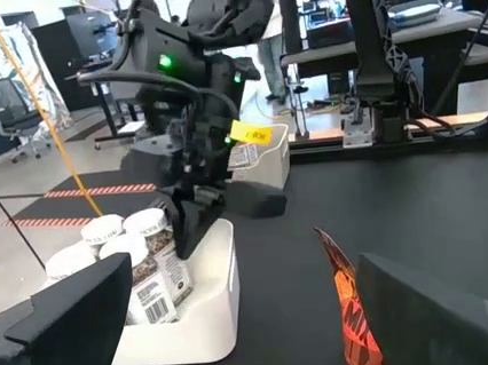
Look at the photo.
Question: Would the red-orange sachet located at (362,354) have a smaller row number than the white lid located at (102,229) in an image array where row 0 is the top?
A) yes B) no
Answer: B

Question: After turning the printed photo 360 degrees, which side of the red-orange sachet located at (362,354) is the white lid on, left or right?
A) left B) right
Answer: A

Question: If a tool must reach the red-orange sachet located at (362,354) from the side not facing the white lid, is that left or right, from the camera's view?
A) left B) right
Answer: B

